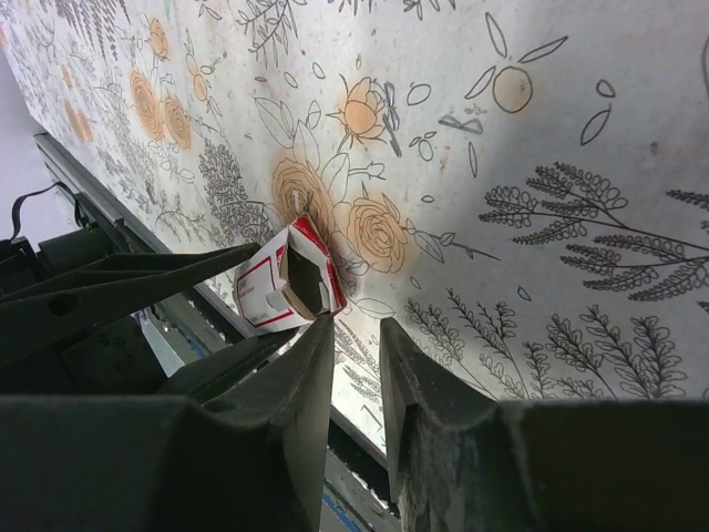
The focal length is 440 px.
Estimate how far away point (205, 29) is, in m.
0.17
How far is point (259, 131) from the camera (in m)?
0.17
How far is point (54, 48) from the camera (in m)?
0.35
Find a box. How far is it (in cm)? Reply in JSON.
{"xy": [286, 285], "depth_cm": 16.5}
